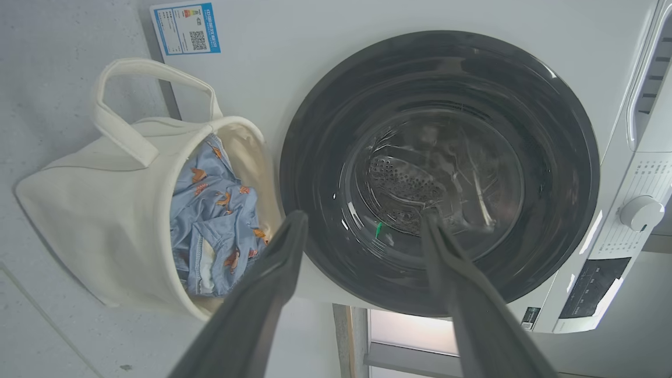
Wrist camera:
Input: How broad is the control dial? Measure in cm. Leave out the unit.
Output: 5.5
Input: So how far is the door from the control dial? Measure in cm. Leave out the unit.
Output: 48.2
